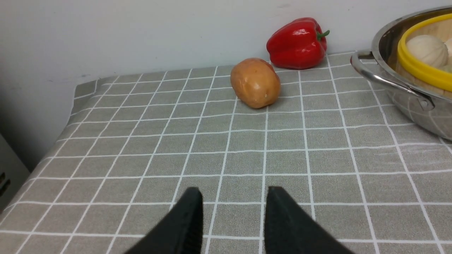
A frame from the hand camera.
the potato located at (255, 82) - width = 2.4 inches
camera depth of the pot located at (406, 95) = 12.9 inches
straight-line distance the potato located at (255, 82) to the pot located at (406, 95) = 6.7 inches
